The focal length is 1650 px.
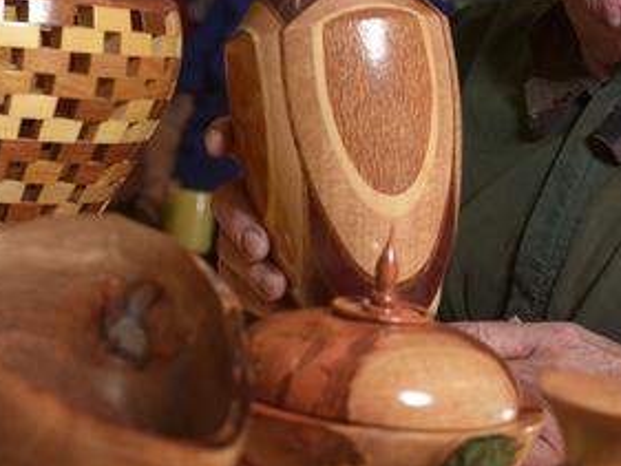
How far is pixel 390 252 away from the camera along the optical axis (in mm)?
855

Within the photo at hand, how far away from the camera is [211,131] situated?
53.5 inches

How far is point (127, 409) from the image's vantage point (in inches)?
28.8

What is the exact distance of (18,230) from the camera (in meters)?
0.73

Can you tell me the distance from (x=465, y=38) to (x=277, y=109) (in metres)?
0.97

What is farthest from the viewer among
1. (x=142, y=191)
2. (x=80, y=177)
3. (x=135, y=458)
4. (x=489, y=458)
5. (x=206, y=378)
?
(x=142, y=191)

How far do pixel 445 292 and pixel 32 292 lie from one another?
40.5 inches

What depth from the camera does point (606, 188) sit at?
1615mm

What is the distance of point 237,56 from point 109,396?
1.15ft

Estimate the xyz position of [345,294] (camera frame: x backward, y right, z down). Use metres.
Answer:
(-1.00, 0.02, 0.04)

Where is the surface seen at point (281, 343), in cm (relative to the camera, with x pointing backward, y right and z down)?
(-84, -1, 6)

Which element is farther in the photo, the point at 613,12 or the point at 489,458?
the point at 613,12

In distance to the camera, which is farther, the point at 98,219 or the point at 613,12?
the point at 613,12

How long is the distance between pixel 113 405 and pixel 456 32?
1298 millimetres

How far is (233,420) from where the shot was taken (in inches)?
24.4

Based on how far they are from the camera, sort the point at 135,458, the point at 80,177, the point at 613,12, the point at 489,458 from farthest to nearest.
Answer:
the point at 613,12
the point at 80,177
the point at 489,458
the point at 135,458

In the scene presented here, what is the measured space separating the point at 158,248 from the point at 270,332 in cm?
15

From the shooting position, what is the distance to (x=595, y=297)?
1.57 metres

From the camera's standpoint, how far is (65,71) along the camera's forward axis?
0.95 metres

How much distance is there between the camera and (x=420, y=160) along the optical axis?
100cm

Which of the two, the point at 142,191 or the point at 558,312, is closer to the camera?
the point at 558,312

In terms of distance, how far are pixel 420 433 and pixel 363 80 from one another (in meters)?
0.27

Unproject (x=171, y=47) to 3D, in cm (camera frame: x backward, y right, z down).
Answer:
(-103, -9, -12)
